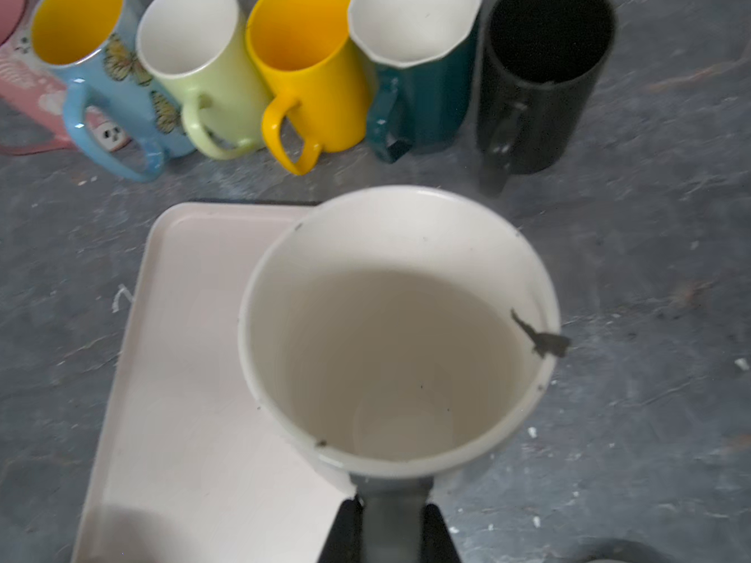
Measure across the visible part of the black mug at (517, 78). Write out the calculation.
True size ≈ 7.2 cm
Edges: (482, 63), (583, 108)
Size in pixels = √((583 - 482)² + (108 - 63)²) = 111 px
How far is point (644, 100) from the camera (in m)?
0.318
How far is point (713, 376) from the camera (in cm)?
26.8
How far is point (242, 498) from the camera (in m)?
0.300
